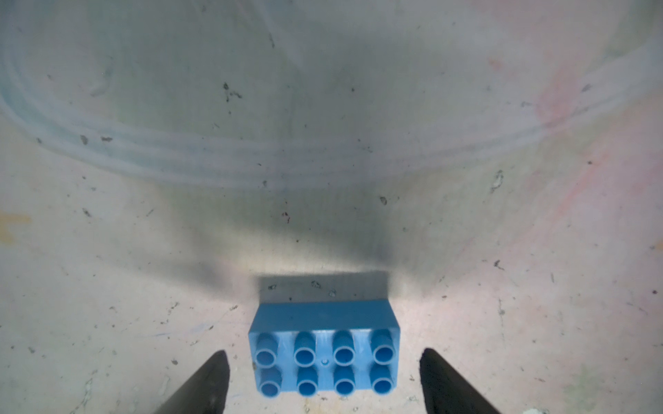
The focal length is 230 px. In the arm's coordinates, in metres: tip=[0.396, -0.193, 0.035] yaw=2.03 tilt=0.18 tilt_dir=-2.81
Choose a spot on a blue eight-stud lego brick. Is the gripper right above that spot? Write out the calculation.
Blue eight-stud lego brick: pixel (325, 358)
Going straight down, the gripper lands at: (324, 343)
Offset right in the image ~ 0.000 m
Offset up in the image ~ -0.007 m
Image right, in the arm's axes = (cos(yaw), sin(yaw)) = (cos(2.03), sin(2.03)) = (-0.443, 0.896)
Image up, in the arm's axes = (-sin(yaw), cos(yaw)) = (-0.896, -0.443)
Move = offset right * image right + offset up * image up = 0.000 * (-0.443, 0.896) + (-0.007) * (-0.896, -0.443) = (0.006, 0.003) m
New position = tip + move = (0.396, -0.193) + (0.006, 0.003) = (0.402, -0.190) m
Length of the move = sqrt(0.006**2 + 0.003**2) = 0.007 m
Lined up (within 0.02 m)? 0.007 < 0.02, so yes
